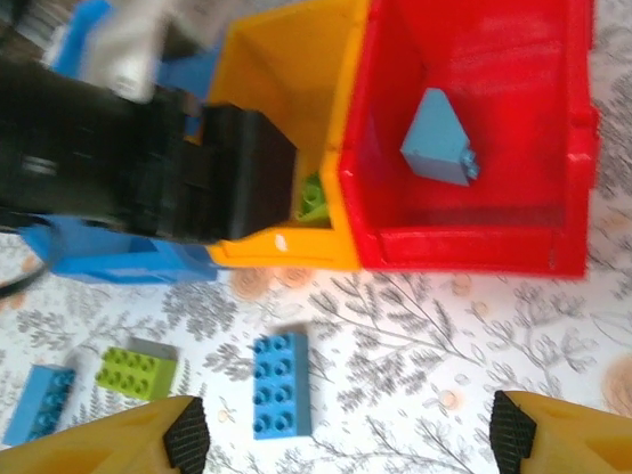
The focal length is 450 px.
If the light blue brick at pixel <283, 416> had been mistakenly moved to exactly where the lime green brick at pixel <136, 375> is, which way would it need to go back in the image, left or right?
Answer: right
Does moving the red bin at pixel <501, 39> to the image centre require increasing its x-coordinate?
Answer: no
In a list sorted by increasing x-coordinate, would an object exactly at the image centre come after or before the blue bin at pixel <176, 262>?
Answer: after
